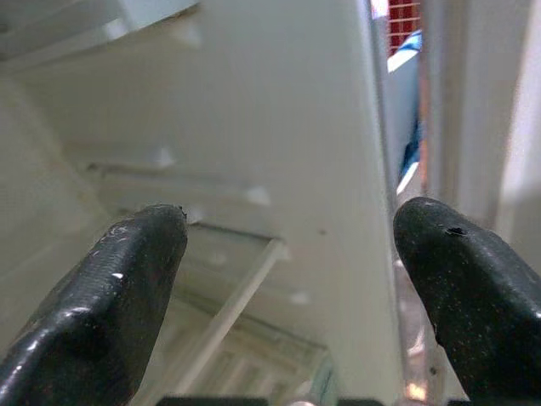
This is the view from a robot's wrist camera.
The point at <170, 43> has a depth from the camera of 18.8cm.
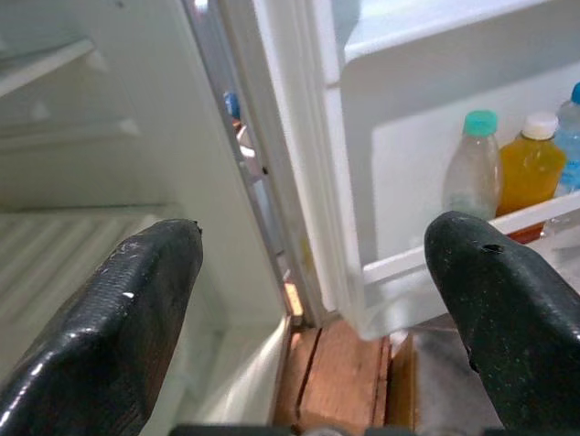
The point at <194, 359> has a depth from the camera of 43.7cm.
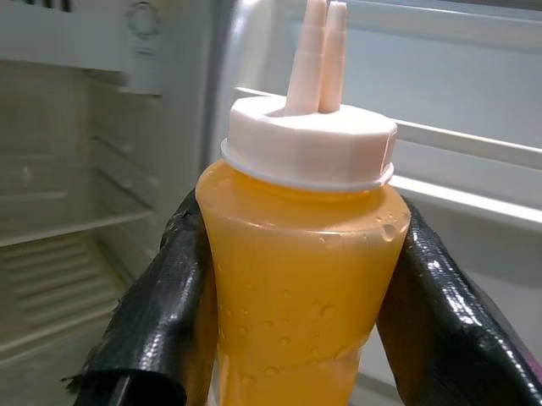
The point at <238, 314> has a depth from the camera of 7.0cm.
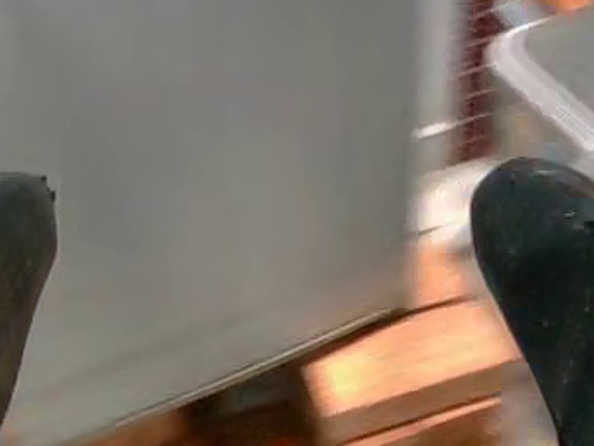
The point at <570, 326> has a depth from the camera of 8.3cm.
